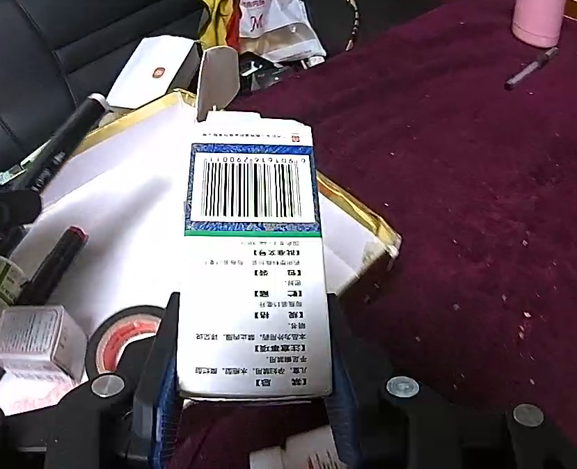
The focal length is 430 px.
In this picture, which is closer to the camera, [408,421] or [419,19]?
[408,421]

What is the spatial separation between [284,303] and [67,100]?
1043mm

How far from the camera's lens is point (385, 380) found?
0.088 m

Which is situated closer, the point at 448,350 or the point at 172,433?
the point at 172,433

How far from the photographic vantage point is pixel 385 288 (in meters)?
0.254

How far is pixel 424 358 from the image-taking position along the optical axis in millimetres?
221

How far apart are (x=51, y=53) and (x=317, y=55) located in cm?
69.8

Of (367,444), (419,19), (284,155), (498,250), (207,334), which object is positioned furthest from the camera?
(419,19)

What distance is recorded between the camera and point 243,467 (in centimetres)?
19.1

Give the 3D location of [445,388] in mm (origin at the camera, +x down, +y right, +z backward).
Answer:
(83, 85, -208)

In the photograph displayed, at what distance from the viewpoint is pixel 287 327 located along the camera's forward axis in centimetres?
9.6

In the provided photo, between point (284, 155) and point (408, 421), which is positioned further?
point (284, 155)

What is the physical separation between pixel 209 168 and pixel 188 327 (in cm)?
4.3

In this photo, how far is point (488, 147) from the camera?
1.069 feet

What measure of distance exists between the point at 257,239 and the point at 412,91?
0.337 meters

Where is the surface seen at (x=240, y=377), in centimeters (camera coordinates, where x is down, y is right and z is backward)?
(3.1, -1.0, -8.9)

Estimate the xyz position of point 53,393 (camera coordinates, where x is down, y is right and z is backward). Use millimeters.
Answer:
(92, -127, -201)

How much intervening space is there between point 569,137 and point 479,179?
0.412 ft

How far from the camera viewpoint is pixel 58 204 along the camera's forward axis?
1.025ft

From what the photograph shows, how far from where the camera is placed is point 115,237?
0.287m

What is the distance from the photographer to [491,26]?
47.5 cm

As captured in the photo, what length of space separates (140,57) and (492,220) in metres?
0.970

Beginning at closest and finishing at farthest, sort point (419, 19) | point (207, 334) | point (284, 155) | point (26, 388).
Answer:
point (207, 334)
point (284, 155)
point (26, 388)
point (419, 19)
